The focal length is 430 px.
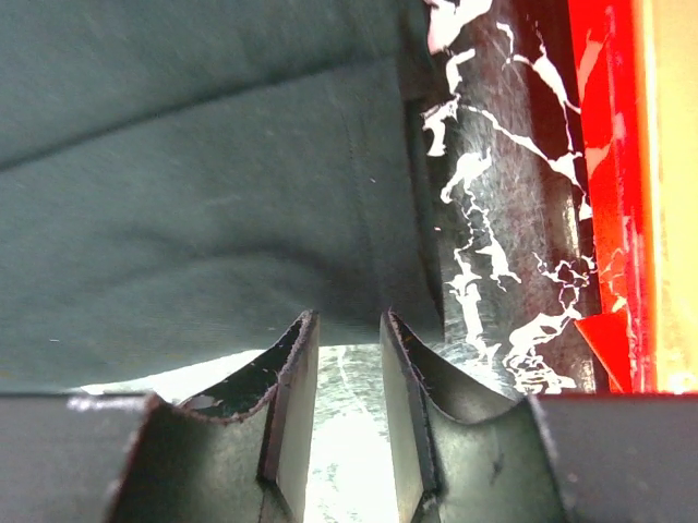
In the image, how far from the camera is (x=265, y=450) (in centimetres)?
6.3

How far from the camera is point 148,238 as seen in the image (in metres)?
0.178

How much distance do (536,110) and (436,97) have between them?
0.114ft

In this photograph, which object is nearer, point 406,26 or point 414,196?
point 406,26

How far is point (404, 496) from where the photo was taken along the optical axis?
0.091 meters

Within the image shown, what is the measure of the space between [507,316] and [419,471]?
4.96 inches

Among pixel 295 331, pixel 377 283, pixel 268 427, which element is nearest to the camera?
pixel 268 427

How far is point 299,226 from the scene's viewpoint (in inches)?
6.72

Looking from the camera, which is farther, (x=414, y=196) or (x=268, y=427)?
(x=414, y=196)

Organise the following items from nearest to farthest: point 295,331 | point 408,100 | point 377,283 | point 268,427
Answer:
point 268,427 < point 295,331 < point 408,100 < point 377,283

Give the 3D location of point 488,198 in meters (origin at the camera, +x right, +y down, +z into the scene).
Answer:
(0.051, -0.025, 0.161)

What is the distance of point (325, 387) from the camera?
0.669 ft

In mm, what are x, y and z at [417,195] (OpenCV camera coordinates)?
(24, -27, 162)

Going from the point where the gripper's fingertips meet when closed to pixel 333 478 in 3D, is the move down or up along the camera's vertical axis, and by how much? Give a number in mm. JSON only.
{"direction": "down", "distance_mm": 96}

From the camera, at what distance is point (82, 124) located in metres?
0.160

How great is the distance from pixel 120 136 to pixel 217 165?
0.038 m

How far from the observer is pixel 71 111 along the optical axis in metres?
0.158

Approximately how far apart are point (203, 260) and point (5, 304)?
0.102m

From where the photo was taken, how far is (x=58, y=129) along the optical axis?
16.2cm

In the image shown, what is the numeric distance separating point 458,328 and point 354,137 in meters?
0.091

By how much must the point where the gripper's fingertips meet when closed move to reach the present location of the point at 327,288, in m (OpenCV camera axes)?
(-0.009, -0.010, 0.032)

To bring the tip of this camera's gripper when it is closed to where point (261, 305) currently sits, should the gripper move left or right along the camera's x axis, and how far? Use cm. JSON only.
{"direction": "left", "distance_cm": 3.9}

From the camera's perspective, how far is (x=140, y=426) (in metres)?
0.034

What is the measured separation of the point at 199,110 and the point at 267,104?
1.02 inches

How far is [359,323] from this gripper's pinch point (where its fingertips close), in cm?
3.9

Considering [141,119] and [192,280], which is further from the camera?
[192,280]

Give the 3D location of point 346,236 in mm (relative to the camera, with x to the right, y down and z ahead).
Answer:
(-3, -12, 171)
